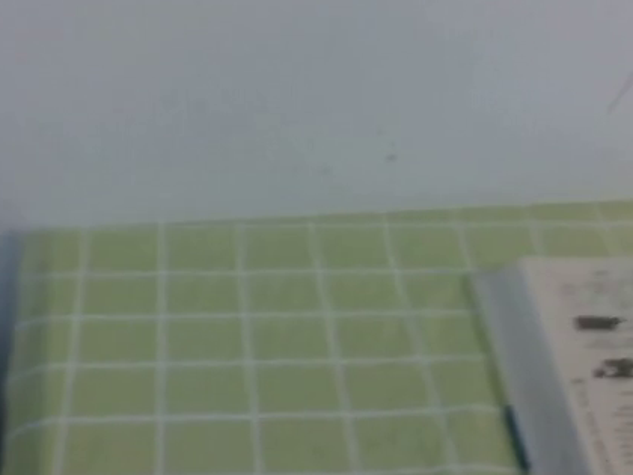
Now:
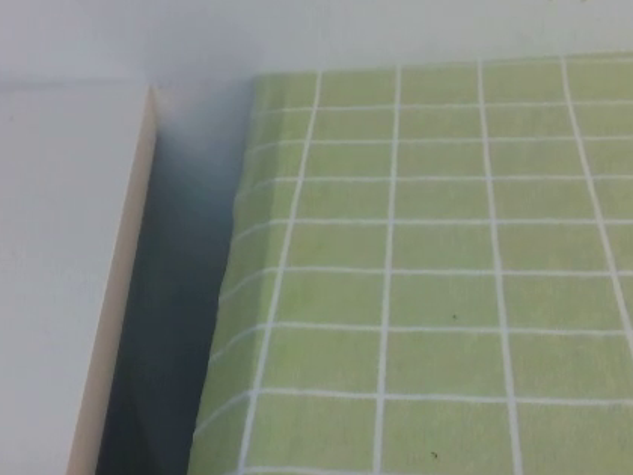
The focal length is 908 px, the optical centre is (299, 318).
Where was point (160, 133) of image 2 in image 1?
out of view
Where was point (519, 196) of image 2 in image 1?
[272, 384]
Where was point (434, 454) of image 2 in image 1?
out of view
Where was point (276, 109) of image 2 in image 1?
[42, 273]
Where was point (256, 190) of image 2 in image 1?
[22, 377]
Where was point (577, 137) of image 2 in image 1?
[325, 312]
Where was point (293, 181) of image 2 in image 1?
[59, 368]
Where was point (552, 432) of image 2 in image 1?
out of view
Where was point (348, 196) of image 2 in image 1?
[114, 387]
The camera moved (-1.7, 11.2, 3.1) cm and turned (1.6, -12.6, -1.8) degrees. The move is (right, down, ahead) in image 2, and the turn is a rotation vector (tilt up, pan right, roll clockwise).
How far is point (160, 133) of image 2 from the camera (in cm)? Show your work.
Same point in image 1: out of view, so can't triangulate
Depth by eye ~ 61.7 cm
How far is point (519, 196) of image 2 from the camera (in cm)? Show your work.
Same point in image 1: (272, 384)
Lens distortion: small
Corrected for the turn = (272, 384) rotated by (-1.6, 12.6, 1.8) degrees = (471, 413)
Disparity in y = 413 - 196 = 217 px
Pixels from centre = 413 - 318 = 95 px
Depth = (focal length * move down - pixels from centre * move ahead) / disparity = (908 * 11.2 - 95 * 3.1) / 217 = (10169.6 - 294.5) / 217 = 9875.1 / 217 = 45.5 cm
